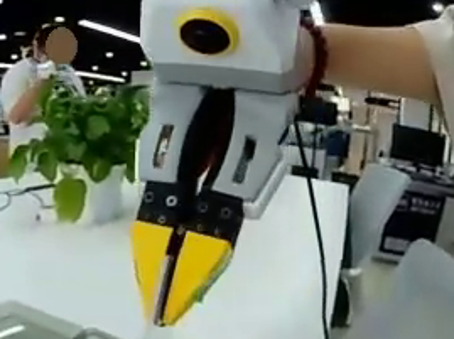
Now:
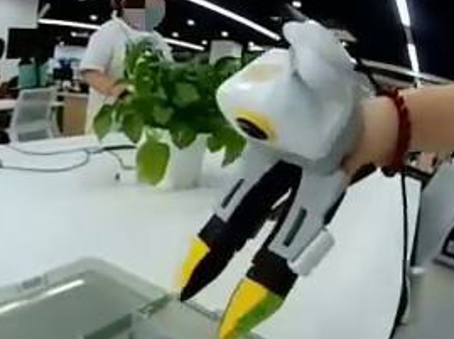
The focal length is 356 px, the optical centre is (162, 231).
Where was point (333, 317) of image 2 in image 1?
[263, 332]
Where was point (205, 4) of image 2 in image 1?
[123, 35]
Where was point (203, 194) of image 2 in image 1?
[124, 226]
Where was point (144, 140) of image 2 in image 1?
[60, 178]
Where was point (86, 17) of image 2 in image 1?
[7, 57]
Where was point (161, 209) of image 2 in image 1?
[81, 246]
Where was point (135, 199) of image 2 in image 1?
[56, 238]
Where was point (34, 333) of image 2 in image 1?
out of view
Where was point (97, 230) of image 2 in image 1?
[18, 273]
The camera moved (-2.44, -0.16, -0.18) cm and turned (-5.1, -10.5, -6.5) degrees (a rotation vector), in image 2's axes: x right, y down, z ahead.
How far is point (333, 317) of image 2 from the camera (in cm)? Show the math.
Same point in image 1: (263, 332)
Lens distortion: too large to triangulate
Depth by eye ≈ 36.5 cm
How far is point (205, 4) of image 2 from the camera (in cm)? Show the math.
Same point in image 1: (123, 35)
Lens distortion: too large to triangulate
Depth by eye ≈ 492.7 cm
